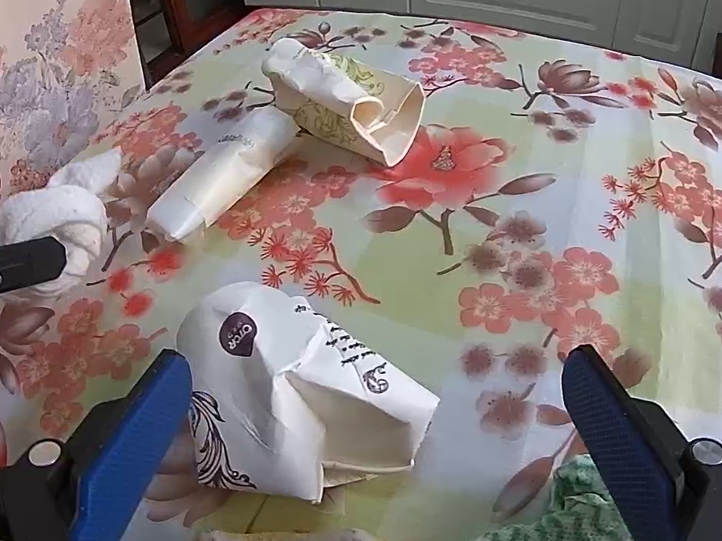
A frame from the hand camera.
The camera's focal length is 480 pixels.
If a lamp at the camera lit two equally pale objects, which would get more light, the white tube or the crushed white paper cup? The crushed white paper cup
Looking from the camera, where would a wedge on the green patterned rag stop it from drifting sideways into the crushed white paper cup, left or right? Left
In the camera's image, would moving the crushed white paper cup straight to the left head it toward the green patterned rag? No
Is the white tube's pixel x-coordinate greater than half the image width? No
